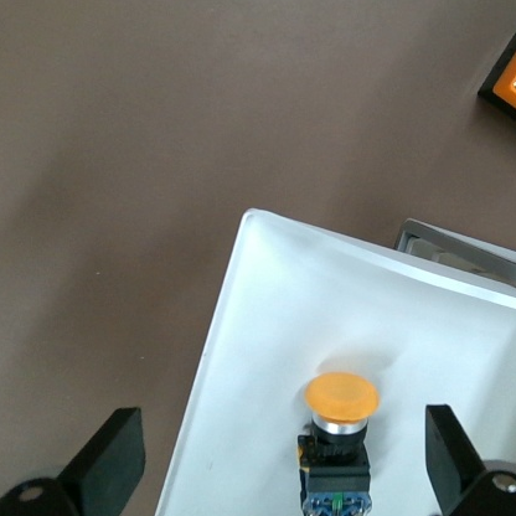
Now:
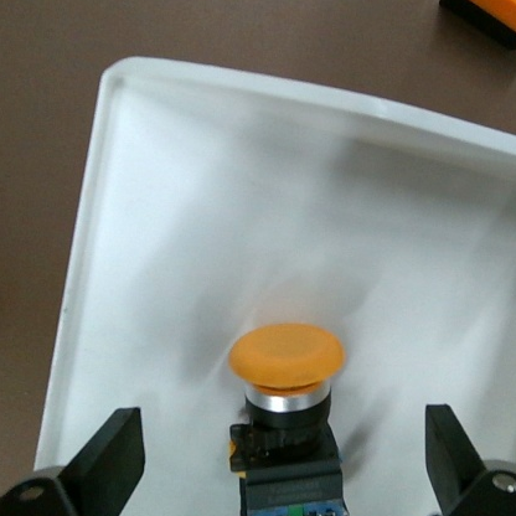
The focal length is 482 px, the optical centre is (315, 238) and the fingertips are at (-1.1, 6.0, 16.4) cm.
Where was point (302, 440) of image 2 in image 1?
[347, 452]
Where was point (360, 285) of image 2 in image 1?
[392, 352]
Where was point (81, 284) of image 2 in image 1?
[215, 338]
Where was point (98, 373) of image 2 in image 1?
[218, 394]
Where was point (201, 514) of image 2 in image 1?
[272, 489]
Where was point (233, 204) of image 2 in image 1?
[315, 295]
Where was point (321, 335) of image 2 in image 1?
[365, 386]
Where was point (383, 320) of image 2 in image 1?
[406, 376]
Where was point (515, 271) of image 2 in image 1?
[502, 348]
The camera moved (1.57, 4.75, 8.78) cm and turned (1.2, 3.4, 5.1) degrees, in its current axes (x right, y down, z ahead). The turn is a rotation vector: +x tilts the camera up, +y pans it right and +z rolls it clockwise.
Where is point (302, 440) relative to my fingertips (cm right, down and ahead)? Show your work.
Match in image 1: (347, 452)
Lens distortion: small
With the camera's turn undone = (347, 452) rotated by (-1.2, -3.4, -5.1) degrees = (338, 461)
Disparity in x = 338 − 302 = 36 px
Pixels from centre = 338 − 315 = 23 px
Depth = (focal length × move right − pixels from centre × move ahead) / disparity = (482 × 1.57 − 23 × 8.78) / 36 = (756.74 − 201.94) / 36 = 554.8 / 36 = 15.4 cm
Right of the camera = (x − centre x) × depth / focal length = (302 − 315) × 15.4 / 482 = -0.4 cm
Down from the camera = (y − centre y) × depth / focal length = (440 − 238) × 15.4 / 482 = 6.5 cm
From the fingertips = (right, down, depth) − fingertips = (-0.4, 6.5, 15.4) − (-1.1, 6.0, 16.4) = (0.7, 0.5, -1.0) cm
Between the fingers? yes
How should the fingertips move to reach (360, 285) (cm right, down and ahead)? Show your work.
Match in image 1: (392, 352)
Lens distortion: small
With the camera's turn undone = (392, 352) rotated by (-1.2, -3.4, -5.1) degrees = (373, 356)
Disparity in y = 356 − 285 = 71 px
Pixels from centre = 356 − 238 = 118 px
Depth = (focal length × move down − pixels from centre × move ahead) / disparity = (482 × 4.75 − 118 × 8.78) / 71 = (2289.5 − 1036.04) / 71 = 1253.46 / 71 = 17.7 cm
Right of the camera = (x − centre x) × depth / focal length = (360 − 315) × 17.7 / 482 = 1.7 cm
Down from the camera = (y − centre y) × depth / focal length = (285 − 238) × 17.7 / 482 = 1.7 cm
From the fingertips = (right, down, depth) − fingertips = (1.7, 1.7, 17.7) − (-1.1, 6.0, 16.4) = (2.8, -4.3, 1.3) cm
Between the fingers? no
